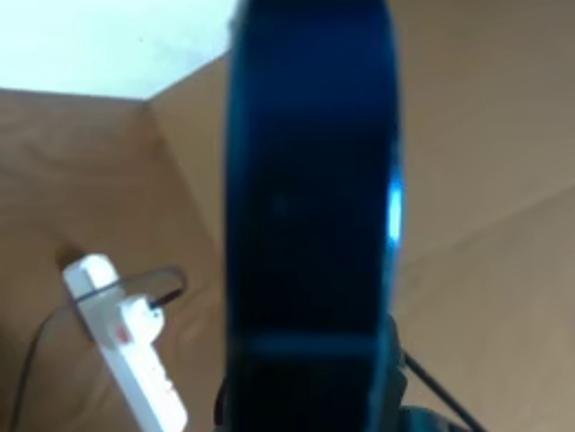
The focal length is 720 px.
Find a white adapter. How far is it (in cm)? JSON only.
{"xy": [124, 320], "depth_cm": 70.5}
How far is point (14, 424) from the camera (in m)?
0.572
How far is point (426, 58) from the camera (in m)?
1.025
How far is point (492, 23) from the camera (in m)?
0.994
